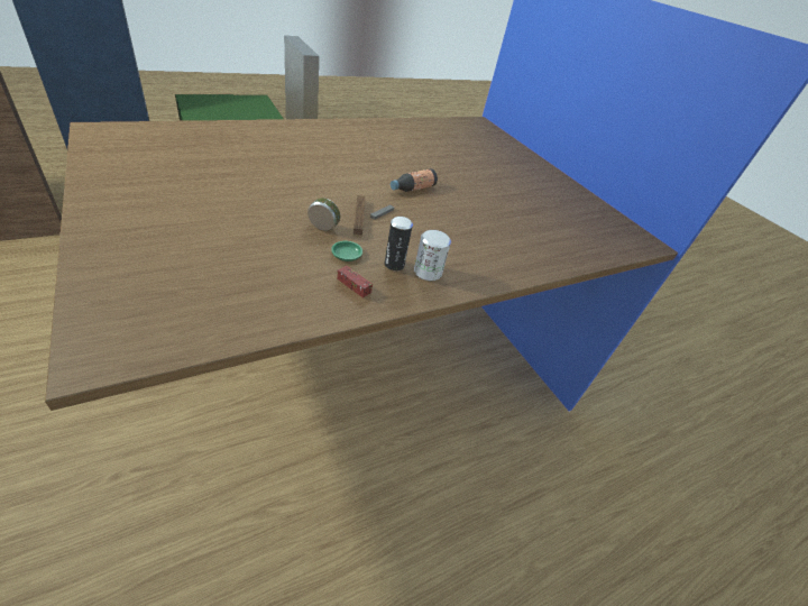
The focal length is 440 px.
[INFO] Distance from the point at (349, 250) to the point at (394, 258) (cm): 14 centimetres
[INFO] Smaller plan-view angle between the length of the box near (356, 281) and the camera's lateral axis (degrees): 41°
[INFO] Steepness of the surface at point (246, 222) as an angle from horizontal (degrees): 0°
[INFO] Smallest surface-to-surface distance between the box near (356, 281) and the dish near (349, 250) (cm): 5 centimetres
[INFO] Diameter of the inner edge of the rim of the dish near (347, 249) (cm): 7 centimetres
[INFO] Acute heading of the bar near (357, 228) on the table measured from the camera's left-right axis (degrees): 88°
